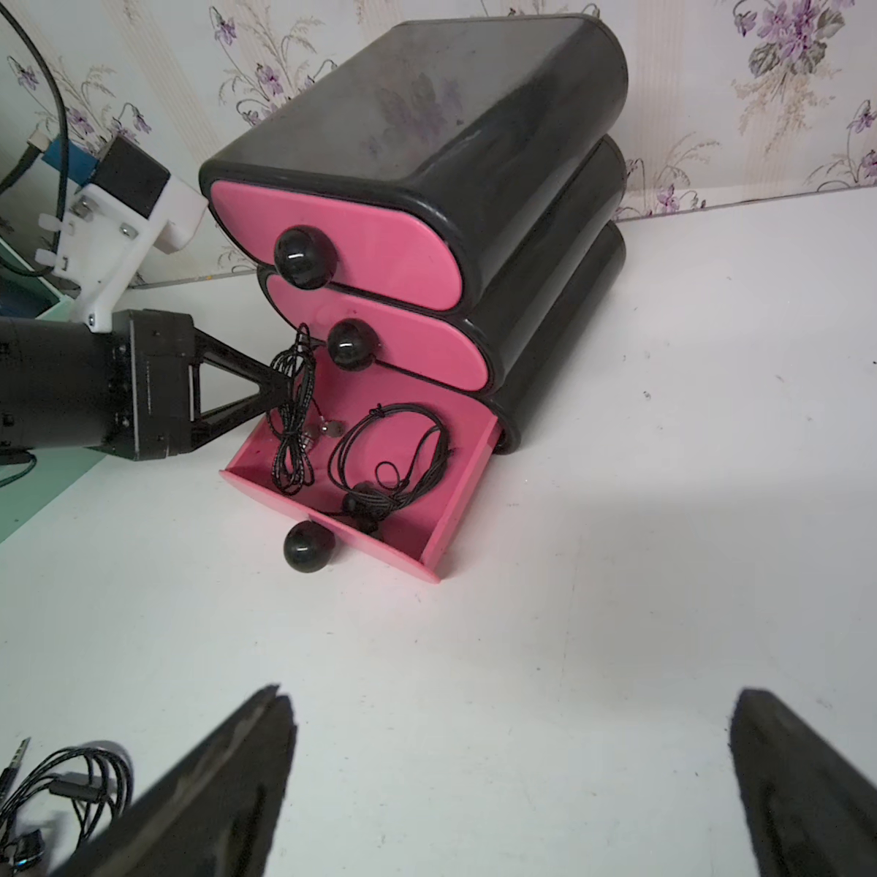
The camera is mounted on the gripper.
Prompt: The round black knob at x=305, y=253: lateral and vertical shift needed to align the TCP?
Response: Just 102 mm to the left and 53 mm up.

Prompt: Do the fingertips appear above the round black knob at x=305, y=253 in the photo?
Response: No.

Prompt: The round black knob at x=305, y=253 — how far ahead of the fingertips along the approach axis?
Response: About 199 mm along the axis.

